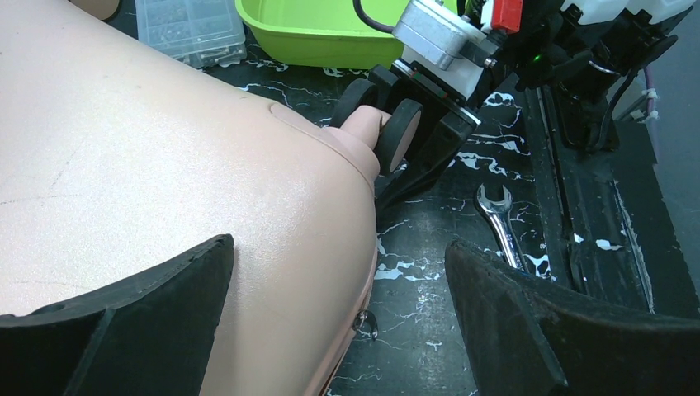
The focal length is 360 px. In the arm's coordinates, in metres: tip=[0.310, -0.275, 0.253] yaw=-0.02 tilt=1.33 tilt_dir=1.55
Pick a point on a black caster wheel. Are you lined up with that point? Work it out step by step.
Black caster wheel: at (361, 94)
Spot straight below the gripper: (336, 256)
Offset right in the image ≈ 0.015 m
Offset up in the image ≈ 0.122 m
Image right, in the arm's axes = (cos(yaw), sin(yaw)) = (cos(-0.02), sin(-0.02)) = (1.000, -0.020)
Image up, in the arm's axes = (-sin(yaw), cos(yaw)) = (0.020, 1.000)
Move = offset right × image right + offset up × image up = 0.015 × (1.000, -0.020) + 0.122 × (0.020, 1.000) = (0.017, 0.122) m
Target = tip + move = (0.310, -0.275) + (0.017, 0.122) = (0.327, -0.153) m
Distance to move = √(0.017² + 0.122²) = 0.123 m
Lined up (within 0.02 m)? 0.123 ≥ 0.02, so no
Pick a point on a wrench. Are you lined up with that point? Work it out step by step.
Wrench: at (494, 208)
Spot straight below the gripper: (336, 256)
Offset right in the image ≈ 0.185 m
Offset up in the image ≈ 0.126 m
Image right, in the arm's axes = (cos(yaw), sin(yaw)) = (cos(-0.02), sin(-0.02)) = (1.000, -0.020)
Image up, in the arm's axes = (-sin(yaw), cos(yaw)) = (0.020, 1.000)
Move = offset right × image right + offset up × image up = 0.185 × (1.000, -0.020) + 0.126 × (0.020, 1.000) = (0.188, 0.122) m
Target = tip + move = (0.310, -0.275) + (0.188, 0.122) = (0.498, -0.153) m
Distance to move = √(0.188² + 0.122²) = 0.224 m
Lined up (within 0.02 m)? 0.224 ≥ 0.02, so no
